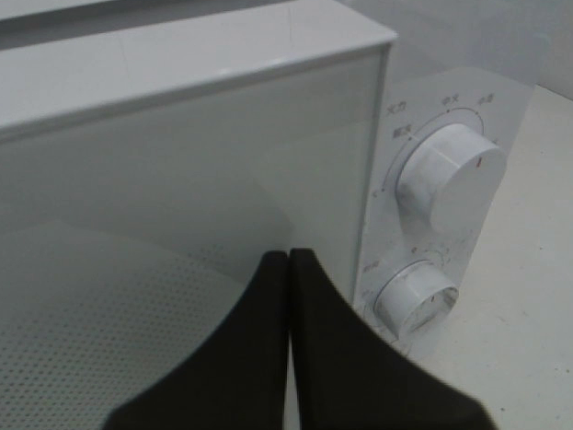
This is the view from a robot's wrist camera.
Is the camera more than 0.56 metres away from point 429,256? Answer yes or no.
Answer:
no
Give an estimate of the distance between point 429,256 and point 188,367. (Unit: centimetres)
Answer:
approximately 17.8 centimetres
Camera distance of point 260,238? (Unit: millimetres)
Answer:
approximately 122 millimetres
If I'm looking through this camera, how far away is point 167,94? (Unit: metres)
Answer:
approximately 0.086 metres
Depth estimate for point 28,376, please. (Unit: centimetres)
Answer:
approximately 10.8 centimetres
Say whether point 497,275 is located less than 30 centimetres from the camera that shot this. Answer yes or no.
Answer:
no
